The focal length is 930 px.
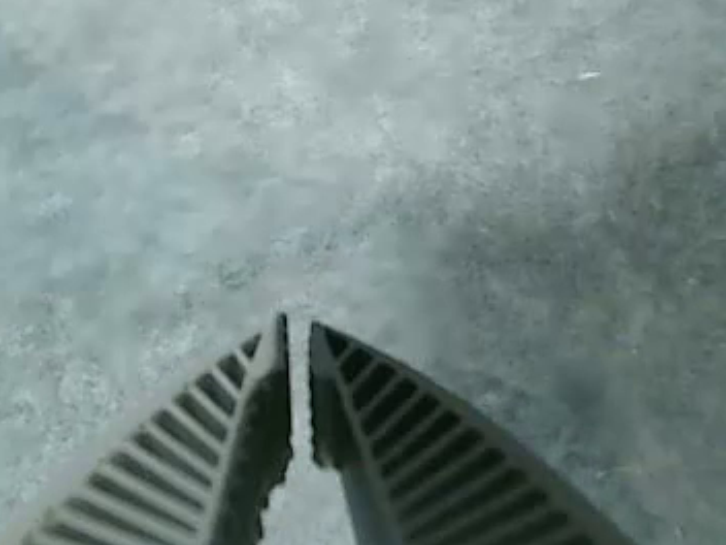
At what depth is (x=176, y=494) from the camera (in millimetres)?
95

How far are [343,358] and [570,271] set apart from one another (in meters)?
0.07

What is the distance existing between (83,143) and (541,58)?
9.8 centimetres

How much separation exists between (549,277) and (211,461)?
0.296ft

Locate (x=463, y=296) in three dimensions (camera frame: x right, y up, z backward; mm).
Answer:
(19, -4, -176)

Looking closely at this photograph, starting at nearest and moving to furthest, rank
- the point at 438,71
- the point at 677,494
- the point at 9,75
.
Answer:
the point at 677,494 < the point at 438,71 < the point at 9,75

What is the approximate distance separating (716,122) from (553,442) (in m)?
0.07

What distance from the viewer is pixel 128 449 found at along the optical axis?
0.10 m

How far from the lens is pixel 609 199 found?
17.3 cm

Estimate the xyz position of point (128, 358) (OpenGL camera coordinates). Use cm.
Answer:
(-4.7, -1.7, -19.0)

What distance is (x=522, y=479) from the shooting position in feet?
0.32

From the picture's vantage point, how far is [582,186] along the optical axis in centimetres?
17.4

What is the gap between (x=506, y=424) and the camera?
0.563 ft

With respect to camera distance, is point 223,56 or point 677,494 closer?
point 677,494

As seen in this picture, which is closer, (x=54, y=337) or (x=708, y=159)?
(x=708, y=159)

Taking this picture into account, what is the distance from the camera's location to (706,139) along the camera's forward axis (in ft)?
0.56

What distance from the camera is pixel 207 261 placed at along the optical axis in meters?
0.19

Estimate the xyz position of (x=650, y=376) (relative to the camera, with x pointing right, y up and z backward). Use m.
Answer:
(0.051, -0.018, -0.167)

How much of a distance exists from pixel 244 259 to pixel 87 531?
101mm

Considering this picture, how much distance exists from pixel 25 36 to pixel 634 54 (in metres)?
0.13

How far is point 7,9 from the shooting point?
209mm

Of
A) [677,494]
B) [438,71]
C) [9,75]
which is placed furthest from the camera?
[9,75]
